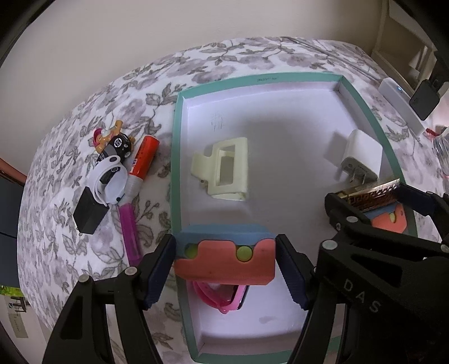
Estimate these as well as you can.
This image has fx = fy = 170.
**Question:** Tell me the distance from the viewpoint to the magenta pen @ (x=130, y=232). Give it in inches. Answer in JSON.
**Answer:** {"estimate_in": 6.5}

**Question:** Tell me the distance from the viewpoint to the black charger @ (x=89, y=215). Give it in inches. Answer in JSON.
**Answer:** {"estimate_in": 6.6}

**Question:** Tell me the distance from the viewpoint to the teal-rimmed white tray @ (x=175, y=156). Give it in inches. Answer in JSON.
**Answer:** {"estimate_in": 6.4}

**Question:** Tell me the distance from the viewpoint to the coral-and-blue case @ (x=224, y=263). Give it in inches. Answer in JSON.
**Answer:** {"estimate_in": 4.1}

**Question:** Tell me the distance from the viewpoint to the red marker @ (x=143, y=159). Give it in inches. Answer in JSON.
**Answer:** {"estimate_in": 7.1}

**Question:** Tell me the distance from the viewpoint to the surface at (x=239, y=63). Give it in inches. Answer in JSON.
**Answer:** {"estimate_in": 9.2}

